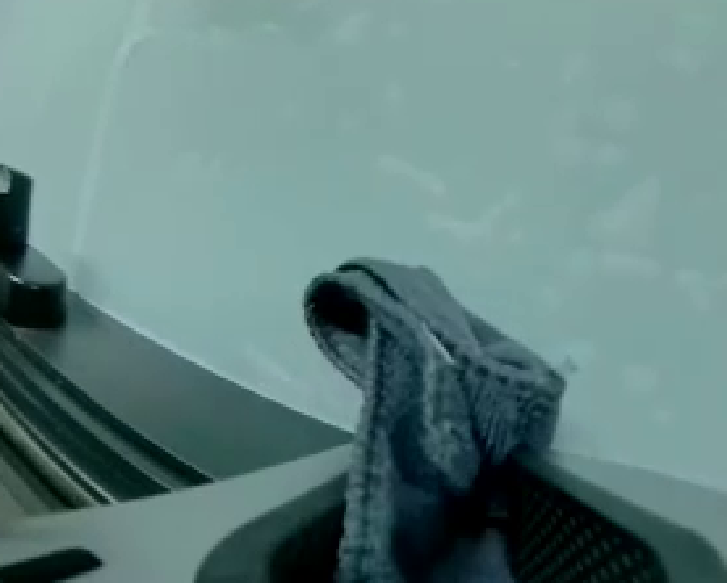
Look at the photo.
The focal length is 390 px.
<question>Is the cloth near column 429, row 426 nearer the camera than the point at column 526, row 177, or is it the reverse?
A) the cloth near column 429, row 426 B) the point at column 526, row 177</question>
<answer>A)</answer>
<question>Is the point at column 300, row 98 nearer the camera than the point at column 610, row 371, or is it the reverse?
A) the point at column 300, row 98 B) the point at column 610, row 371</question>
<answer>B)</answer>
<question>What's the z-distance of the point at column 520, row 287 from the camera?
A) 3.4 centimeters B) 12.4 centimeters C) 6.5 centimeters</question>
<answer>B)</answer>
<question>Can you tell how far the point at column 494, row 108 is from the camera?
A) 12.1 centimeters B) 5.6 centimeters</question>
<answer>A)</answer>
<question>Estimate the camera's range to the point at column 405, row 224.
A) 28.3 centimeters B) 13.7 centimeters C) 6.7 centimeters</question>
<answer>B)</answer>
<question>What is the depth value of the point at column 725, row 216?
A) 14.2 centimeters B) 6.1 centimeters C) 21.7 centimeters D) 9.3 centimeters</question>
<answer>D)</answer>
